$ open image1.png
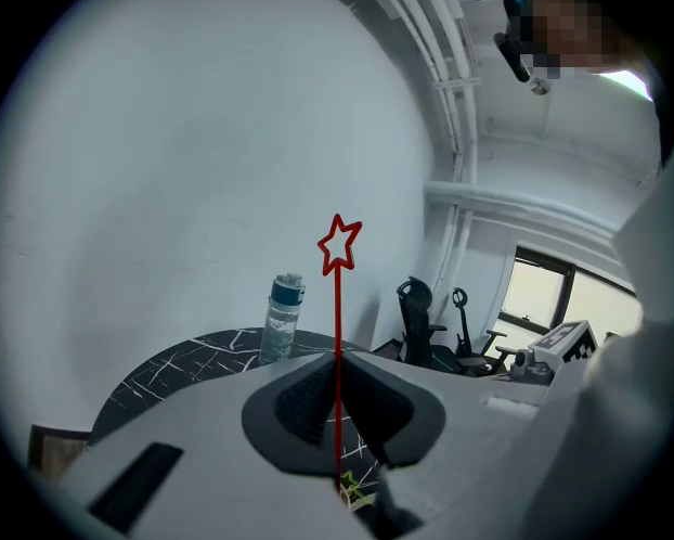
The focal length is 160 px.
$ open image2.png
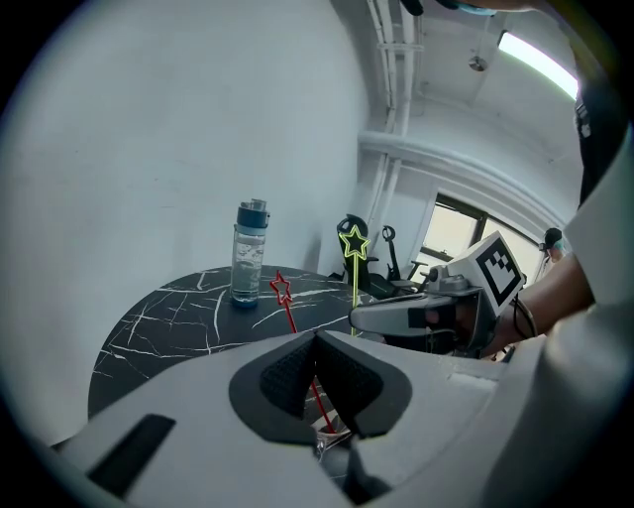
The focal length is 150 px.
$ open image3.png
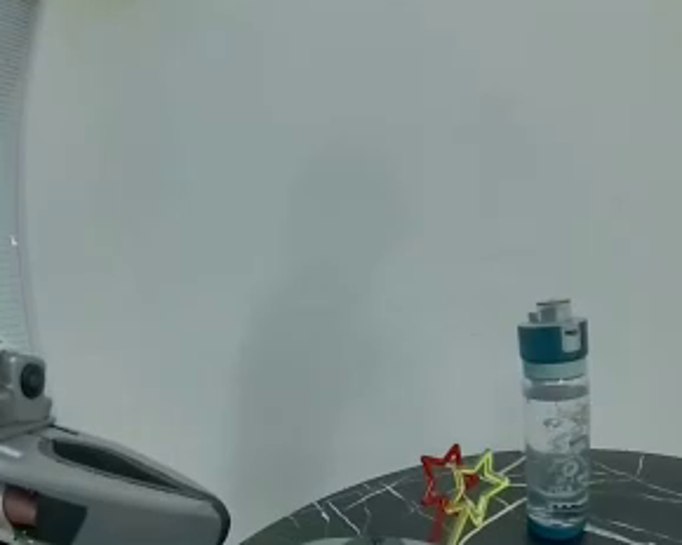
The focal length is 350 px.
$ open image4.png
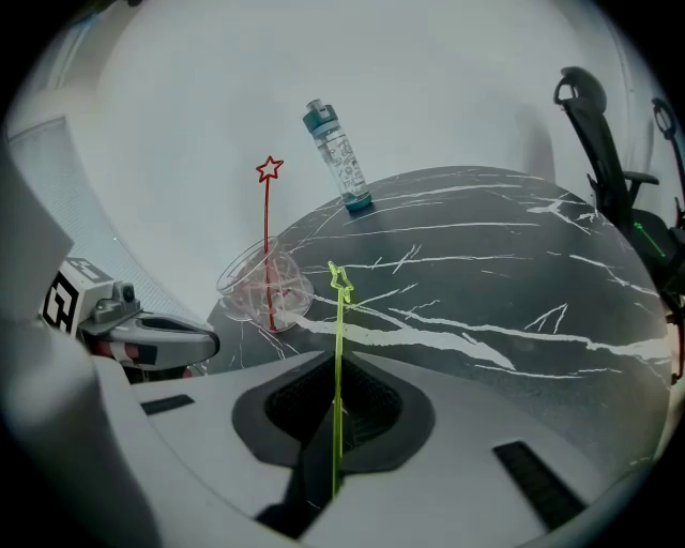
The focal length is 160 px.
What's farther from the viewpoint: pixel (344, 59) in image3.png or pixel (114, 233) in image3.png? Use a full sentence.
Of pixel (344, 59) in image3.png and pixel (114, 233) in image3.png, the one farther from the camera is pixel (114, 233) in image3.png.

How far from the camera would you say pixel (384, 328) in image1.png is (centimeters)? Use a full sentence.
Pixel (384, 328) in image1.png is at a depth of 175.5 cm.

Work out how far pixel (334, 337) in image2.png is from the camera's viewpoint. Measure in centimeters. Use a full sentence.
The range from the camera to pixel (334, 337) in image2.png is 9.5 cm.

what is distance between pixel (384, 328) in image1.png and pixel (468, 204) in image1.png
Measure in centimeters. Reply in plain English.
Straight-line distance, pixel (384, 328) in image1.png to pixel (468, 204) in image1.png: 168.0 cm.

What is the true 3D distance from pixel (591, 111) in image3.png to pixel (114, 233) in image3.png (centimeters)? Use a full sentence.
The Euclidean distance from pixel (591, 111) in image3.png to pixel (114, 233) in image3.png measures 116.3 cm.

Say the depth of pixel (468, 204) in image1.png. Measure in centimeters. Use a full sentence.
Measured from the camera, pixel (468, 204) in image1.png is 142.9 cm away.

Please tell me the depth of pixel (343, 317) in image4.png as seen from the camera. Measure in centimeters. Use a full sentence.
Measured from the camera, pixel (343, 317) in image4.png is 16.5 cm away.

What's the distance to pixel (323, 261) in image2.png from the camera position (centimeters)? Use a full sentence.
The depth of pixel (323, 261) in image2.png is 184.7 cm.

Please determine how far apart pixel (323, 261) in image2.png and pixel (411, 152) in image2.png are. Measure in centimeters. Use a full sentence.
Between pixel (323, 261) in image2.png and pixel (411, 152) in image2.png, the distance is 171.7 cm.

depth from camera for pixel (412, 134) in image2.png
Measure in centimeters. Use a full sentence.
The range from the camera to pixel (412, 134) in image2.png is 141.1 cm.

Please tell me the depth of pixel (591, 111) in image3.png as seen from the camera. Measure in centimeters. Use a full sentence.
From the look of it, pixel (591, 111) in image3.png is 56.8 cm from the camera.

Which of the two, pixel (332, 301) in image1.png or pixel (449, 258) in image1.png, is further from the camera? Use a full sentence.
Given pixel (332, 301) in image1.png and pixel (449, 258) in image1.png, the farther one from the lens is pixel (449, 258) in image1.png.

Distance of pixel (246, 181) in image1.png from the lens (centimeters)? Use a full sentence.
The distance between the lens and pixel (246, 181) in image1.png is 46.4 cm.

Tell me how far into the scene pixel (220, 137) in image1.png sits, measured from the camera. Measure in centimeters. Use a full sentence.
Pixel (220, 137) in image1.png is at a depth of 34.9 cm.

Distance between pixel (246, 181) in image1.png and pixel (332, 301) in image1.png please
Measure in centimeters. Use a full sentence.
As the crow flies, pixel (246, 181) in image1.png to pixel (332, 301) in image1.png is 76.4 cm.

